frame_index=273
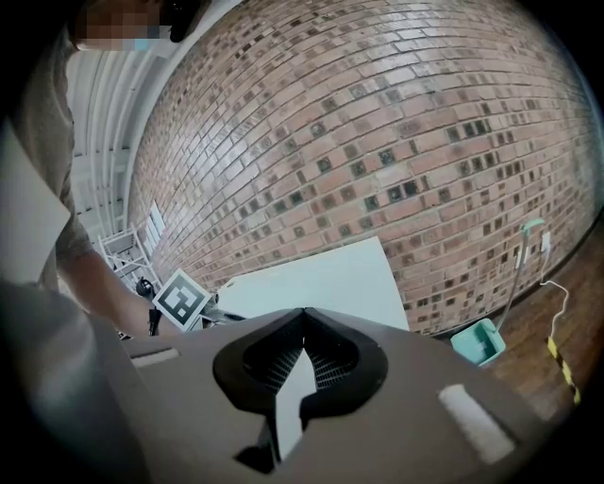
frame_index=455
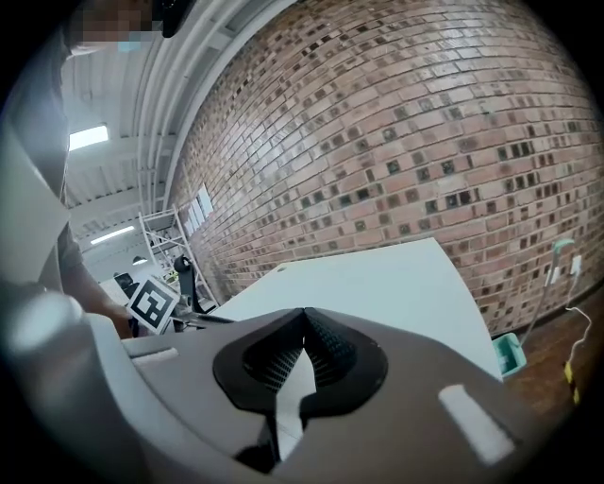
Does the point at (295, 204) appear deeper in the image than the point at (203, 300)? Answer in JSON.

{"estimate": false}

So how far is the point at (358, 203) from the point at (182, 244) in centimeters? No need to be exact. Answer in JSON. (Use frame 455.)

{"estimate_cm": 286}

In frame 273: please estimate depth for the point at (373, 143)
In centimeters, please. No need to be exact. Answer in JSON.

{"estimate_cm": 37}

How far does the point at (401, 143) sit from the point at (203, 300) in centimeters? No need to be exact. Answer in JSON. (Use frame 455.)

{"estimate_cm": 359}

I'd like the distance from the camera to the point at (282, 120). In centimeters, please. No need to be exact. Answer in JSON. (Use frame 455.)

{"estimate_cm": 59}

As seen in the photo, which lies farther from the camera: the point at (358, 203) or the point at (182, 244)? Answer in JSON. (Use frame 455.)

{"estimate": "point at (182, 244)"}

